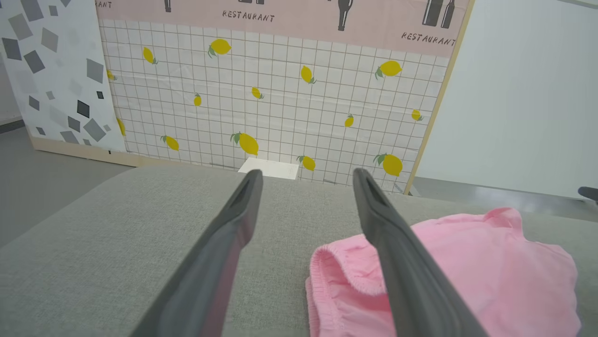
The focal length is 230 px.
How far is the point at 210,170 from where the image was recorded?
0.442 metres

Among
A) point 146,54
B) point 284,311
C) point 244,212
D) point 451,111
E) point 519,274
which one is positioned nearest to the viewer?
point 244,212

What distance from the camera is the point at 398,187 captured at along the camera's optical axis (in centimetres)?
93.4

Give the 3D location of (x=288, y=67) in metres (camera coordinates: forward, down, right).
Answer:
(0.792, -0.321, -0.033)

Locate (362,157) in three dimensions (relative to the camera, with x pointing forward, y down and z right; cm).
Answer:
(90.3, -0.8, 25.6)

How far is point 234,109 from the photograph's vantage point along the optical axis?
88.2 cm

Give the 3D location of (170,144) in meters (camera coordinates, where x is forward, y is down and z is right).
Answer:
(0.987, -0.064, -0.558)

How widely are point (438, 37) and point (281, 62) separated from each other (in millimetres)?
514

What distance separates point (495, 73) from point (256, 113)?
93.8 cm

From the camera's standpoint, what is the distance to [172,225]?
0.964 feet

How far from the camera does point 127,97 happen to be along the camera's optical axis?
91.0 cm

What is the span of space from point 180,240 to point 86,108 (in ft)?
3.555

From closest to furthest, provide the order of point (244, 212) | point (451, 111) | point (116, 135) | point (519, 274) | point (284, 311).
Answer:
point (244, 212) → point (284, 311) → point (519, 274) → point (451, 111) → point (116, 135)

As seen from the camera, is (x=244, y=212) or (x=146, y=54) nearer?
(x=244, y=212)

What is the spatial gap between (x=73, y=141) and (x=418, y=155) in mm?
1566

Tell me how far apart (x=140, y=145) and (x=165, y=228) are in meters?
0.914

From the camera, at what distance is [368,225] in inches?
3.27

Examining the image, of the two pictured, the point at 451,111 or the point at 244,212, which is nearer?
the point at 244,212

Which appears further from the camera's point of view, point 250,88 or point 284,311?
point 250,88

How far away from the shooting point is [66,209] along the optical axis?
320 millimetres

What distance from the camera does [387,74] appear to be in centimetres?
76.8

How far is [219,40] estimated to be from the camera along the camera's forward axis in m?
0.775

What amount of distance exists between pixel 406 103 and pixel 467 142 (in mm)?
421
